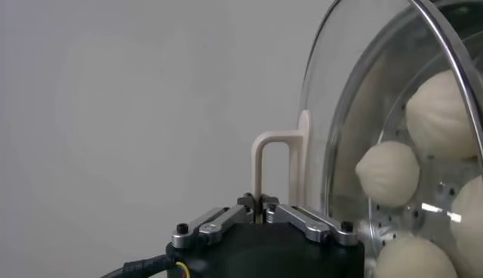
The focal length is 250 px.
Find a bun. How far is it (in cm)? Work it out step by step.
Location: (388, 173)
Edges: (377, 144), (402, 204)
Apparent size = √((402 - 377)² + (204 - 144)²) = 65 px
True size ≈ 7.1 cm
Distance from the camera = focal length · true size / apparent size = 250 · 7.1 / 65 = 27.3 cm
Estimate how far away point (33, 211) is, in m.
0.623
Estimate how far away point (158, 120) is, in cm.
57.0
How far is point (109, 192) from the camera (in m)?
0.599
